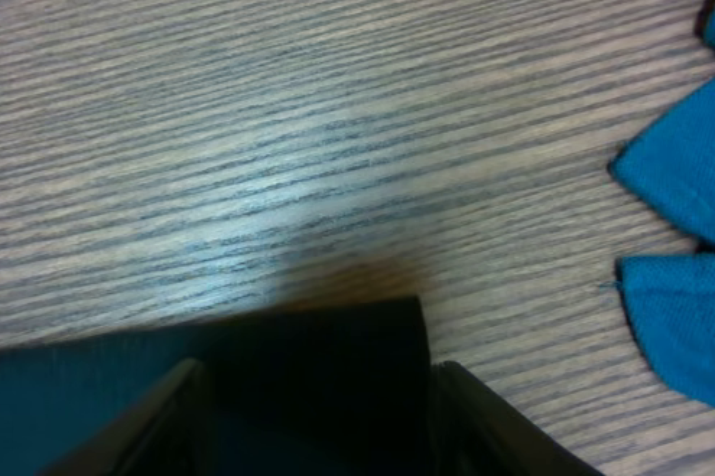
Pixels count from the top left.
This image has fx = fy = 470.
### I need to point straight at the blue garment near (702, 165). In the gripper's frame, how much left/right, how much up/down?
4.1 inches right, 1.2 inches up

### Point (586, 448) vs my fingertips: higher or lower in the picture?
lower

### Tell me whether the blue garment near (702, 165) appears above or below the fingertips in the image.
above

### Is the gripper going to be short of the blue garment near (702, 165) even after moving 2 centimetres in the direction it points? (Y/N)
Y

